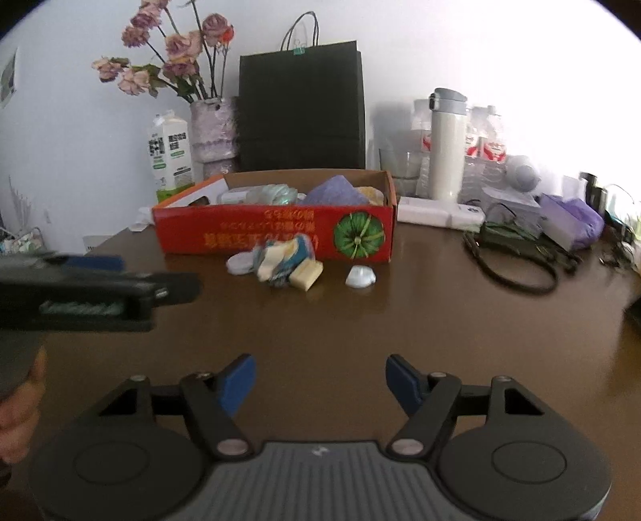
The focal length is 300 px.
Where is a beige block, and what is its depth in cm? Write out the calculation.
Location: (307, 275)
Endpoints: (295, 287), (317, 260)
Size in pixels = sqrt((317 - 295)^2 + (287 - 260)^2) = 35 px
Actual size ≈ 3.6 cm
Distance = focal length * actual size / size in pixels = 300 * 3.6 / 35 = 30.9 cm
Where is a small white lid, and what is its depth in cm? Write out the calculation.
Location: (361, 277)
Endpoints: (346, 277), (375, 277)
Size in pixels = 375 - 346 = 29 px
Actual size ≈ 3.1 cm
Distance = focal length * actual size / size in pixels = 300 * 3.1 / 29 = 32.1 cm
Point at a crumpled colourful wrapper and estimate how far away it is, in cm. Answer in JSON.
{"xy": [285, 259], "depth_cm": 29.3}
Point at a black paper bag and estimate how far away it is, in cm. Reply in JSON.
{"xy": [301, 104], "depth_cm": 49.1}
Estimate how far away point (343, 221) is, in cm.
32.2
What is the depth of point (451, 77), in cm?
47.0
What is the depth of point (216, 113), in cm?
52.8
